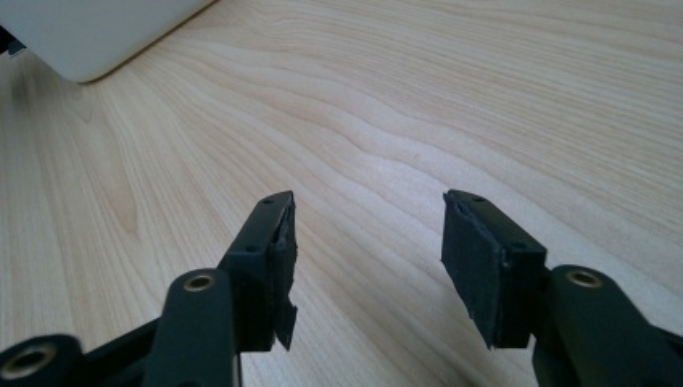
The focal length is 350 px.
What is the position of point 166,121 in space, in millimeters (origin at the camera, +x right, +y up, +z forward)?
(-114, 47, 229)

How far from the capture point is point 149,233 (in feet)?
0.566

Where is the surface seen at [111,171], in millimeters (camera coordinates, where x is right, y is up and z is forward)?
(-140, 13, 213)

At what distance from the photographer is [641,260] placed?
0.105 meters

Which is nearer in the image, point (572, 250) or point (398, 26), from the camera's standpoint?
point (572, 250)

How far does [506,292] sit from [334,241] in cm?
7.9

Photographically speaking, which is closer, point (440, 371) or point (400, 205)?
point (440, 371)

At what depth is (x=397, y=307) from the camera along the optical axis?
11.8 centimetres

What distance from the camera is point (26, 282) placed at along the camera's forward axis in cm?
17.7

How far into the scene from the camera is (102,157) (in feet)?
0.744

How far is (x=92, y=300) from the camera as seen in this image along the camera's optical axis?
0.157m

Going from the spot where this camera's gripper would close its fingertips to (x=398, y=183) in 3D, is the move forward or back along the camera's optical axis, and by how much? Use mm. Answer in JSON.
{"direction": "forward", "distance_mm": 34}

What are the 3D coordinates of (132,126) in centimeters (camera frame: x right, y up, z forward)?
(-14.2, 4.5, 23.8)

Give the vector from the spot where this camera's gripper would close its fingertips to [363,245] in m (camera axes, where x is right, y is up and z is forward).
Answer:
(0.000, -0.014, 0.022)

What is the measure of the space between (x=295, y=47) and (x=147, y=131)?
0.369ft

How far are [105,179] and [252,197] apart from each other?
0.109 meters

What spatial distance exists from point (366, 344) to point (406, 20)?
0.190 m

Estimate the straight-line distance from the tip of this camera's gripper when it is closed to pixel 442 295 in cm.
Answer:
3.7

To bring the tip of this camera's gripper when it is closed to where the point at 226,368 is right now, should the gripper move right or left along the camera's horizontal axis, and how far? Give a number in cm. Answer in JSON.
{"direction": "left", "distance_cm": 2.4}

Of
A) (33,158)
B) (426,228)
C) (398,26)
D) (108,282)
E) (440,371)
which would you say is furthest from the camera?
(33,158)

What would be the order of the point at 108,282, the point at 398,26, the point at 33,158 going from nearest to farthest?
the point at 108,282
the point at 398,26
the point at 33,158

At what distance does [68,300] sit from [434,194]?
0.172 meters

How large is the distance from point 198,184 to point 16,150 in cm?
19.6

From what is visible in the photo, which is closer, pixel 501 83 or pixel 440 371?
pixel 440 371

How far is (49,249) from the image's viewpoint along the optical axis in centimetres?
18.7

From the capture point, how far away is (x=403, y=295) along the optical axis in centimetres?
11.9

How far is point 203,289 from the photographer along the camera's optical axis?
0.208ft
